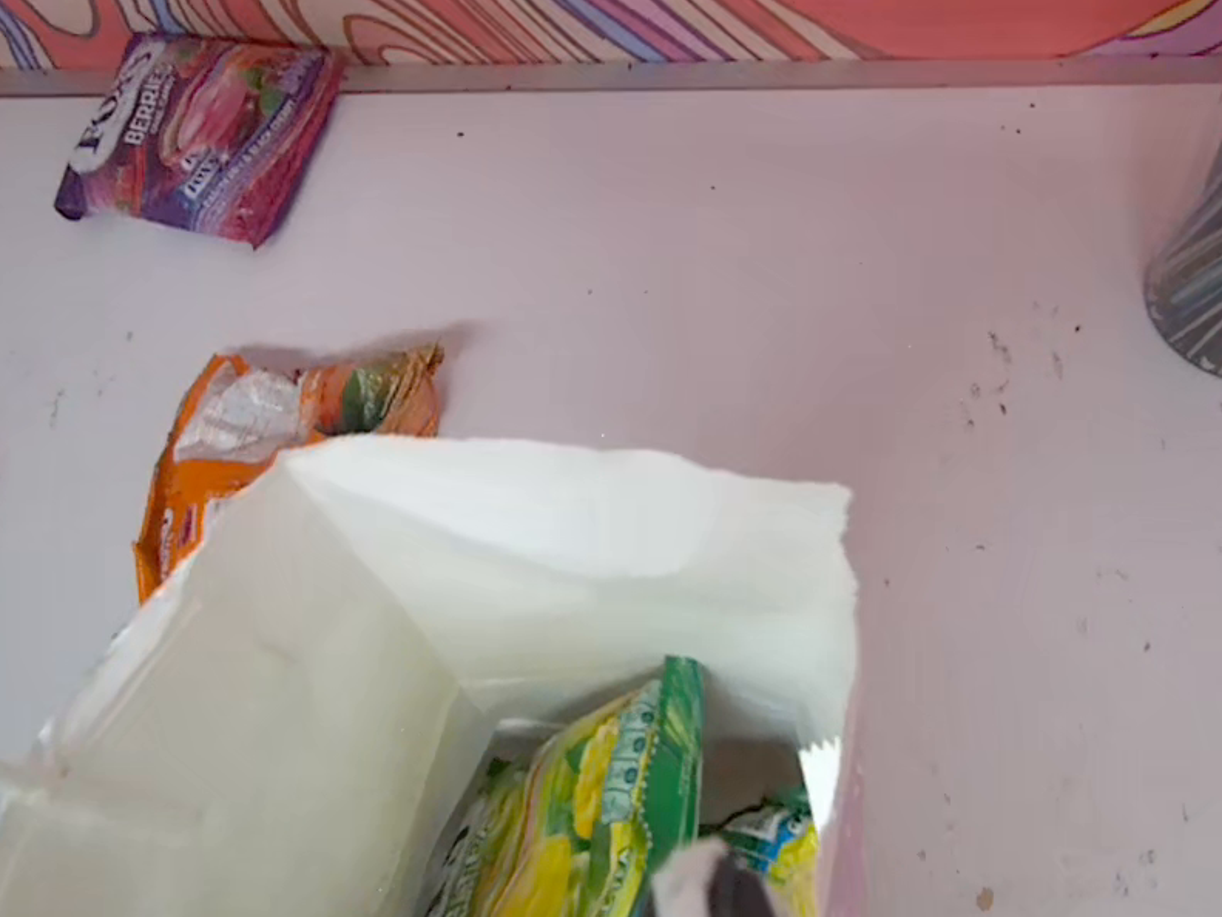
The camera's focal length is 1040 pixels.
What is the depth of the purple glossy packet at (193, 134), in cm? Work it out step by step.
Physical size: about 13.9 cm
Endpoints: (91, 119), (314, 152)
Size in the image = sqrt((314 - 91)^2 + (152 - 119)^2) = 225 px
Distance = focal length * physical size / size in the image = 1040 * 13.9 / 225 = 64.2 cm
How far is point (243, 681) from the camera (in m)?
0.206
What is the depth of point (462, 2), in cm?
62.6
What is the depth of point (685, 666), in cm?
24.0
